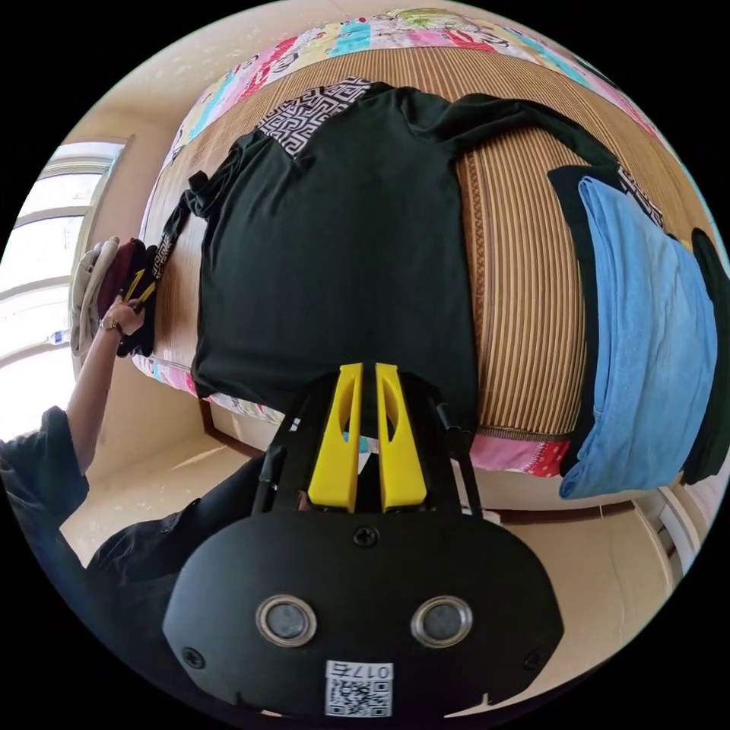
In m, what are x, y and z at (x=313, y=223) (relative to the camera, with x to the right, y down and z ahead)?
(-0.068, -0.205, 0.246)

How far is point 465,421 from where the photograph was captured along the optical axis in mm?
217

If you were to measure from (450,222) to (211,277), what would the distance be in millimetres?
415

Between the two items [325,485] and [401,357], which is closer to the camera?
[325,485]

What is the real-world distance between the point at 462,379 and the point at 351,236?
0.717 ft

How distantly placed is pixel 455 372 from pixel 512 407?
8.4 centimetres

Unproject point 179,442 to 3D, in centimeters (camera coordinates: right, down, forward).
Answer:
(-155.8, 59.3, 133.7)

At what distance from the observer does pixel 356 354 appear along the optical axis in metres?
0.26

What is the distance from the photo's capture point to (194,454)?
131.7 cm

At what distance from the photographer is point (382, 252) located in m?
0.23

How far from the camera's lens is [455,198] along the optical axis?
0.622 ft

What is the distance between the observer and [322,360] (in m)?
0.27

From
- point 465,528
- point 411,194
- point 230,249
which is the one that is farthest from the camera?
point 230,249

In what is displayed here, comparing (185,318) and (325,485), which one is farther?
(185,318)

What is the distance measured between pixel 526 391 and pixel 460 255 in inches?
6.81

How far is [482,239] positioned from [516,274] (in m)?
0.06

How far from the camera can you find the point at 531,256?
0.17 metres

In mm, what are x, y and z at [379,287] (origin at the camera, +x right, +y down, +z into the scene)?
(20, -100, 239)

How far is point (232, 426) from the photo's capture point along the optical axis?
5.061 feet

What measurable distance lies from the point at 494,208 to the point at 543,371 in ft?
0.66

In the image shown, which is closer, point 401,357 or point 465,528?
point 465,528

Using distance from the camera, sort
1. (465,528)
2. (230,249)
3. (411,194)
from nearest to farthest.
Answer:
(465,528)
(411,194)
(230,249)

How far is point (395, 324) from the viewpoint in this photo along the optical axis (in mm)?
240
